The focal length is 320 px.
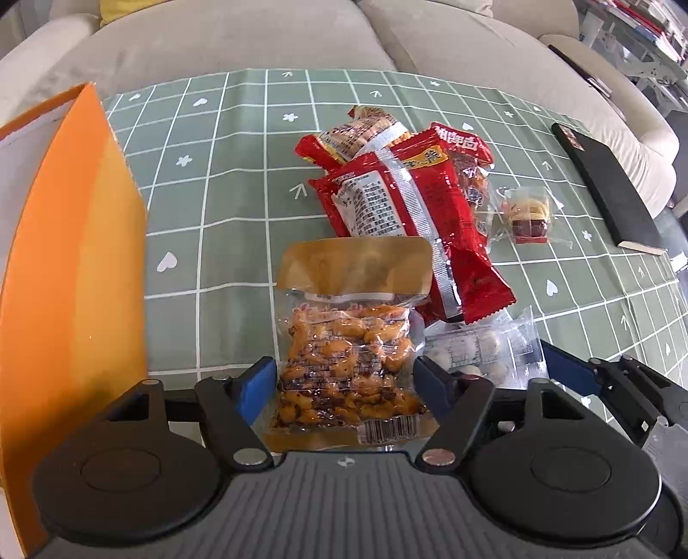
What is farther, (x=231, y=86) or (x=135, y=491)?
(x=231, y=86)

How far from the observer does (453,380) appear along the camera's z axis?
101mm

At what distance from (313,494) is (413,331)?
0.365 ft

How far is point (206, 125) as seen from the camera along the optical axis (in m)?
0.249

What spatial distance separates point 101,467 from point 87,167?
122mm

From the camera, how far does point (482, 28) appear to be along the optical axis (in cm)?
50.1

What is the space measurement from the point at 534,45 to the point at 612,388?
0.905m

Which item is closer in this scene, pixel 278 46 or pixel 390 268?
pixel 390 268

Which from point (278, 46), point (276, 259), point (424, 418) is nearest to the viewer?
point (424, 418)

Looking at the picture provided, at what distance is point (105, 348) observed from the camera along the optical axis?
11.0 centimetres

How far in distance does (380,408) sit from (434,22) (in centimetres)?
68.6

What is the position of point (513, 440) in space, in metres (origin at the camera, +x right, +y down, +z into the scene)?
(0.039, 0.035, 0.061)

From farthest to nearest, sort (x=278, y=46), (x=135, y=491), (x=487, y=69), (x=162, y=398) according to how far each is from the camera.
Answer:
(x=487, y=69), (x=278, y=46), (x=162, y=398), (x=135, y=491)

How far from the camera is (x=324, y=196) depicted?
19.0 cm

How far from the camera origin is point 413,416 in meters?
0.138

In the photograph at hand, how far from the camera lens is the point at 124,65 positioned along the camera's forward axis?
29.9 cm

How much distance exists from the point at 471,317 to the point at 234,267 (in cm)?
14.3

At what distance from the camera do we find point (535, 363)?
160mm

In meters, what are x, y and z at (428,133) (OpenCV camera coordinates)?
(0.054, -0.101, 0.187)

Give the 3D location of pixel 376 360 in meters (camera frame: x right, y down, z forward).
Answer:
(0.014, 0.033, 0.143)

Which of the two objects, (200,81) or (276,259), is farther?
(200,81)

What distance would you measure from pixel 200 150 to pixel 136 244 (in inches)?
4.33

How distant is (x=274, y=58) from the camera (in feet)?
1.063
